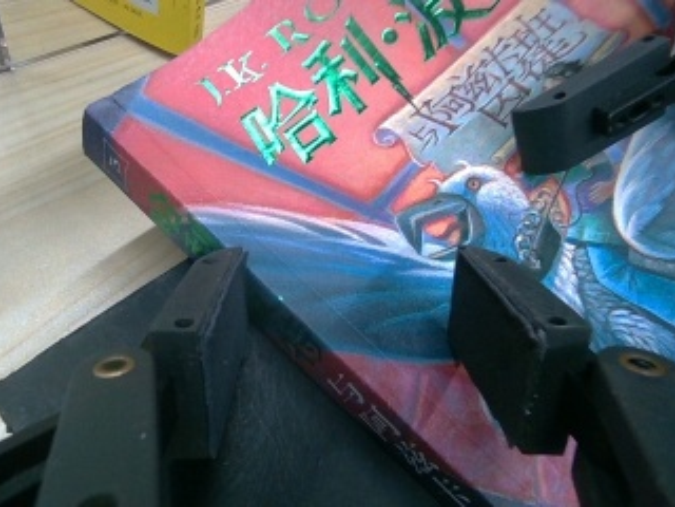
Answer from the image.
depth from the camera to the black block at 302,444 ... 105 mm
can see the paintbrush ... No
